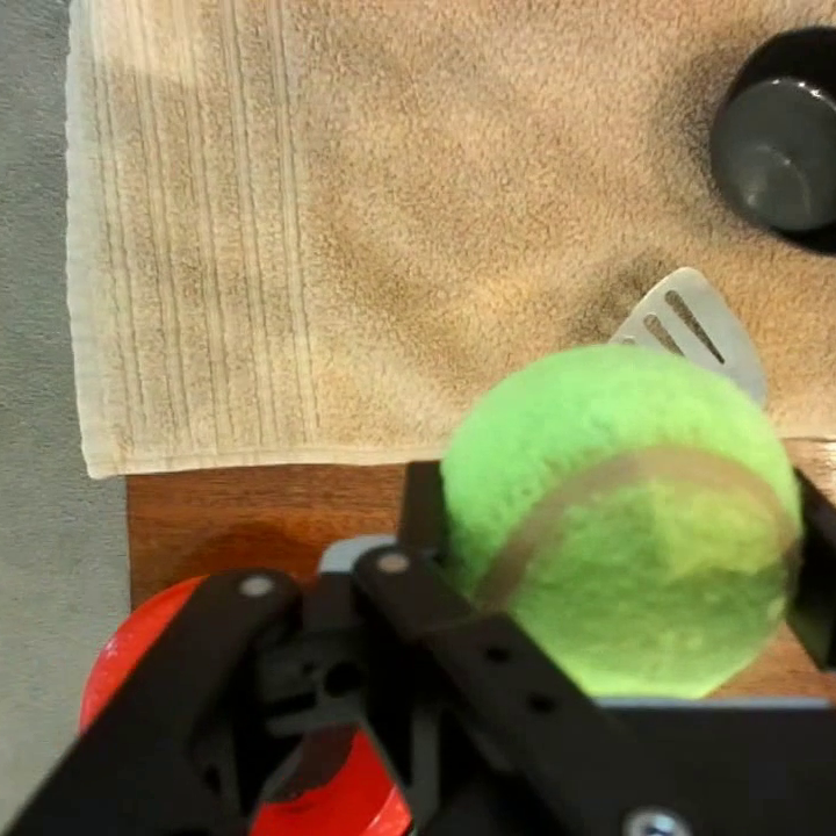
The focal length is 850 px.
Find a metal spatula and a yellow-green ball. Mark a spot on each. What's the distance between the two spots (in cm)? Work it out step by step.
Metal spatula: pixel (683, 323), depth ≈ 35.6 cm
Yellow-green ball: pixel (647, 599), depth ≈ 13.7 cm
Offset in the image plane ≈ 9.8 cm
Depth offset = 35.6 - 13.7 = 21.9 cm
Straight-line distance = √(offset in the image plane² + depth offset²) = √(9.8² + 21.9²) = 24.0 cm
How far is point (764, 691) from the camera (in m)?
0.411
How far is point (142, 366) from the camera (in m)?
0.383
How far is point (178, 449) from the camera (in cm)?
38.8
